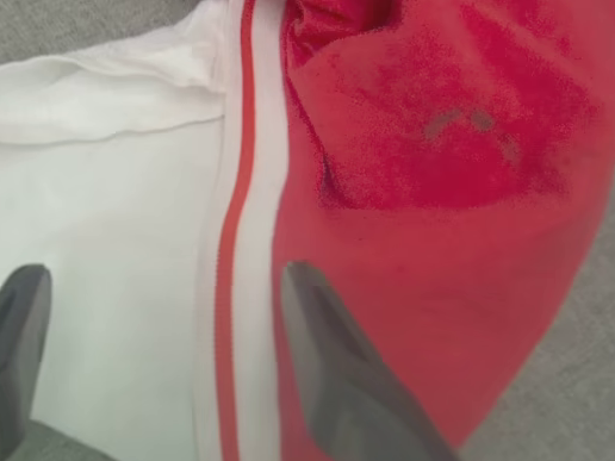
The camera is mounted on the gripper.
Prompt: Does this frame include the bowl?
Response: No

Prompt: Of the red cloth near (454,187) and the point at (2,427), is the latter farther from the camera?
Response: No

